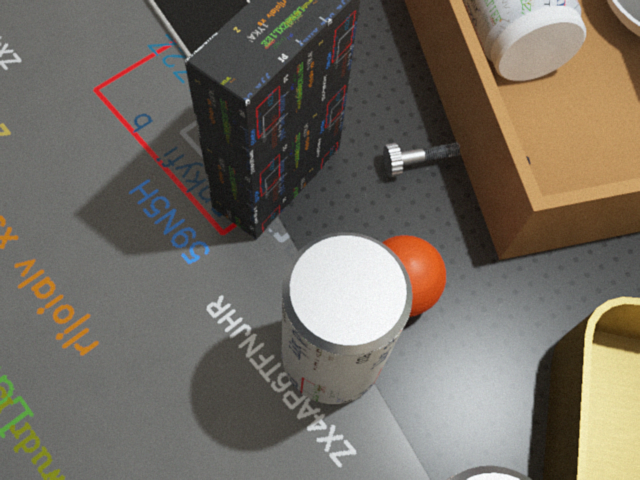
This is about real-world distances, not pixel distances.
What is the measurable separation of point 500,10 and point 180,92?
0.247 m

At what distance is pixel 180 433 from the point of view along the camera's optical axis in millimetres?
438

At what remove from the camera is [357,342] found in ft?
1.118

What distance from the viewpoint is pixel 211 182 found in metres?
0.466

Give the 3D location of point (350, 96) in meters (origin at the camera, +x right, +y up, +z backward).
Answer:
(0.024, 0.112, -0.551)

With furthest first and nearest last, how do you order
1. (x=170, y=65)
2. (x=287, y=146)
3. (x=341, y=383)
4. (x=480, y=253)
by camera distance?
(x=170, y=65), (x=480, y=253), (x=287, y=146), (x=341, y=383)

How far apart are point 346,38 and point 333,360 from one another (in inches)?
7.28

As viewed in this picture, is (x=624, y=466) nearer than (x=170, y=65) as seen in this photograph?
Yes

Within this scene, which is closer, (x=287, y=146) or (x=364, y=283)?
(x=364, y=283)

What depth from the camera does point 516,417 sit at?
45.2cm

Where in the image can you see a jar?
[527, 34]

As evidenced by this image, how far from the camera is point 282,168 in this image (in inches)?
17.72

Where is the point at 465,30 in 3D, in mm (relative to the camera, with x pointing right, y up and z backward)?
(100, 145, -487)

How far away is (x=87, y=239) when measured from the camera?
0.489m

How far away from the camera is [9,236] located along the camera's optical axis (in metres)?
0.487

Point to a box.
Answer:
(271, 103)

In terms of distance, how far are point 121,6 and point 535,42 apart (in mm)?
329

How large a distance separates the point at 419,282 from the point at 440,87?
0.188 m

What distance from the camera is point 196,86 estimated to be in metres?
0.371
